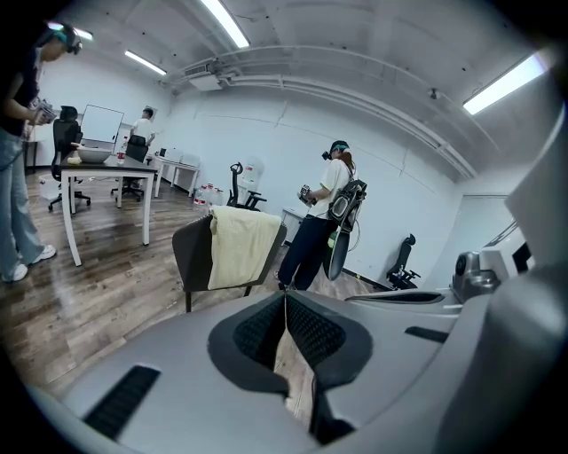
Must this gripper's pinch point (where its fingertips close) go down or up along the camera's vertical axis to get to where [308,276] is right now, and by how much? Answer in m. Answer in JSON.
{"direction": "down", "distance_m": 0.429}

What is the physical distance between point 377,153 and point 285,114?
1.829 metres

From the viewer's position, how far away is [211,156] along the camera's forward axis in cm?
255.3

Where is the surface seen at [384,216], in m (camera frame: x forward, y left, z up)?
(1.959, -1.694, 0.166)

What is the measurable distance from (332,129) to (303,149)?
631 millimetres

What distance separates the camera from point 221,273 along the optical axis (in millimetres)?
328

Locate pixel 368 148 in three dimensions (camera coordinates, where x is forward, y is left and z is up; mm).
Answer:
(1883, -1440, 1341)

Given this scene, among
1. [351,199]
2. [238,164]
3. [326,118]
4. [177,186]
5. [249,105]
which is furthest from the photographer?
[177,186]

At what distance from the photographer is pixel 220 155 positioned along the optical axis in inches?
98.50

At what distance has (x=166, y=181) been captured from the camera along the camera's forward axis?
9.810 feet

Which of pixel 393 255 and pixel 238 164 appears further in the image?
pixel 393 255

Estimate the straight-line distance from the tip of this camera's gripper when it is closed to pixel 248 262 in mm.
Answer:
302

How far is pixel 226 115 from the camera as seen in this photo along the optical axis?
2.374 meters

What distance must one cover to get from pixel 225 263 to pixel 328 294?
150.5 cm

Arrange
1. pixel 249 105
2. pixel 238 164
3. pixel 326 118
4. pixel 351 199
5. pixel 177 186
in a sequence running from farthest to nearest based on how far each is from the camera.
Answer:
1. pixel 177 186
2. pixel 249 105
3. pixel 326 118
4. pixel 238 164
5. pixel 351 199

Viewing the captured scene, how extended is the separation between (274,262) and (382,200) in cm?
199.5

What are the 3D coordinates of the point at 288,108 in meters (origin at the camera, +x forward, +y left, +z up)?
(2.087, -0.083, 2.279)

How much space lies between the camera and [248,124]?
90.47 inches

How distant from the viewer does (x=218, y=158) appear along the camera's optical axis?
8.267 feet

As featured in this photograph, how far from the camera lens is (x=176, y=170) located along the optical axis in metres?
2.756

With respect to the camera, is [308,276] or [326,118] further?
[326,118]

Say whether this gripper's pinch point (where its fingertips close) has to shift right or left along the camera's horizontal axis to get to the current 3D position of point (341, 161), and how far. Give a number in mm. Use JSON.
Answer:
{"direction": "right", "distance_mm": 442}

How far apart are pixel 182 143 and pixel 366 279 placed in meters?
5.337

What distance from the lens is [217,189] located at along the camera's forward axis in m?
2.370

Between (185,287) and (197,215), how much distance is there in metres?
2.045

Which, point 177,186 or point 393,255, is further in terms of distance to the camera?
point 177,186

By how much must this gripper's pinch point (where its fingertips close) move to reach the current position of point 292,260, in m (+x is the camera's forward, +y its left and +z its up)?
(1.112, -0.065, -0.261)
